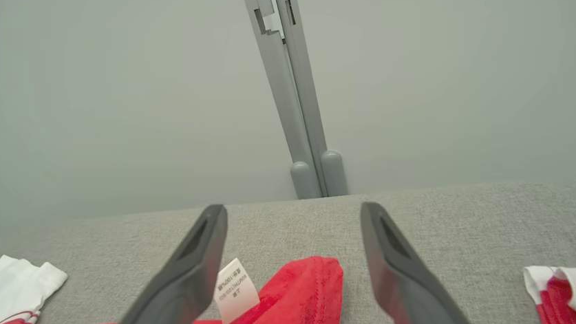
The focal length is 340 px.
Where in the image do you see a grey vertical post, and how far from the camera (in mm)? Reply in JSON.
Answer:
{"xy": [288, 78], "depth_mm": 550}

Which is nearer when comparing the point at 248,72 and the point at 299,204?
the point at 299,204

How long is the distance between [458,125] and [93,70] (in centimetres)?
62.3

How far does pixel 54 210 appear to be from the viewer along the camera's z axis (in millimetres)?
804

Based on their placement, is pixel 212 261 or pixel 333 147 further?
pixel 333 147

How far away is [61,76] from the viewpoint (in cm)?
60.6

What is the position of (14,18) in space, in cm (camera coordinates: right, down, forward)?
(-45.7, -24.2, 56.0)

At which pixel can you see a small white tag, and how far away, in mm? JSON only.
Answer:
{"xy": [236, 289], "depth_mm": 180}

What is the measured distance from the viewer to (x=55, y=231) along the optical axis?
383mm

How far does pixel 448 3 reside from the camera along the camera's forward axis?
18.46 inches

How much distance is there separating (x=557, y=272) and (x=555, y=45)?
43.8cm

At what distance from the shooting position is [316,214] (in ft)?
0.971

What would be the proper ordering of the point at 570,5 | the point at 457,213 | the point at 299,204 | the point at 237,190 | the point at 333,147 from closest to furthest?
the point at 457,213 < the point at 299,204 < the point at 570,5 < the point at 333,147 < the point at 237,190

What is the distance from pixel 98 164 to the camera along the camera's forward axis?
2.304ft

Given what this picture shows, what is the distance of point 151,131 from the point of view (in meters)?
0.637

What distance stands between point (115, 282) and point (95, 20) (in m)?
0.456

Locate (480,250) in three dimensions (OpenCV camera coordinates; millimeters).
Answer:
(125, 58, 216)

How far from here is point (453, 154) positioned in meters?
0.581

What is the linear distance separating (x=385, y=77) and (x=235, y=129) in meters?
0.265
